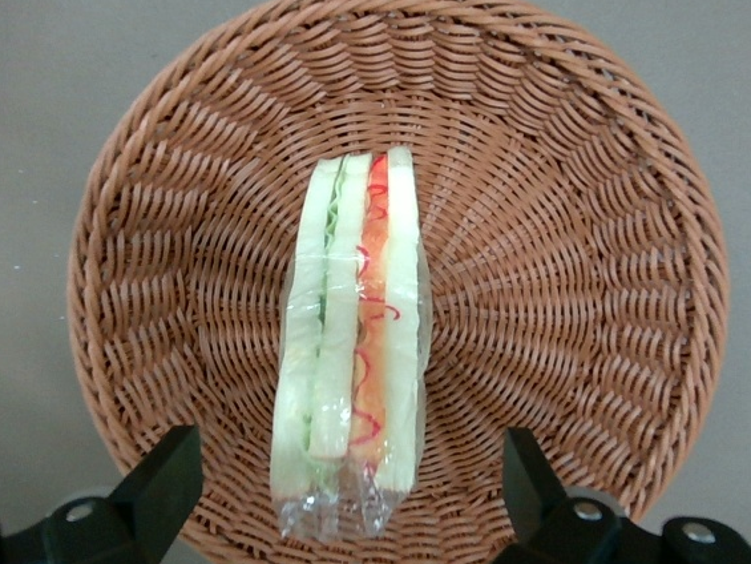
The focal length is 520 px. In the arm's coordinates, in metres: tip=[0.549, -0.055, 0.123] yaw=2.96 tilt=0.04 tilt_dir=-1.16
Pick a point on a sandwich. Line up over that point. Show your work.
Sandwich: at (352, 343)
Where the gripper would land: (356, 434)
Gap right in the picture ≈ -0.002 m
Gap up in the picture ≈ 0.024 m
Picture right, in the arm's axes = (cos(yaw), sin(yaw)) = (cos(2.96), sin(2.96)) = (-0.984, 0.181)
Picture up, in the arm's axes = (-sin(yaw), cos(yaw)) = (-0.181, -0.984)
Move = gap right * picture right + gap up * picture up = -0.002 * (-0.984, 0.181) + 0.024 * (-0.181, -0.984) = (-0.002, -0.024) m
New position = tip + move = (0.549, -0.055) + (-0.002, -0.024) = (0.547, -0.079) m
Distance to move = sqrt((-0.002)^2 + (-0.024)^2) = 0.024 m
Lined up already (within 0.02 m)? 0.024 >= 0.02, so no
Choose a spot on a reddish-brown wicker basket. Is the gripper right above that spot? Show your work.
Reddish-brown wicker basket: at (590, 250)
Where the gripper would land: (356, 434)
Gap right in the picture ≈ 0.111 m
Gap up in the picture ≈ 0.047 m
Picture right, in the arm's axes = (cos(yaw), sin(yaw)) = (cos(2.96), sin(2.96)) = (-0.984, 0.181)
Picture up, in the arm's axes = (-sin(yaw), cos(yaw)) = (-0.181, -0.984)
Move = gap right * picture right + gap up * picture up = 0.111 * (-0.984, 0.181) + 0.047 * (-0.181, -0.984) = (-0.118, -0.026) m
New position = tip + move = (0.549, -0.055) + (-0.118, -0.026) = (0.431, -0.081) m
Distance to move = sqrt((-0.118)^2 + (-0.026)^2) = 0.121 m
Lined up (within 0.02 m)? 0.121 >= 0.02, so no
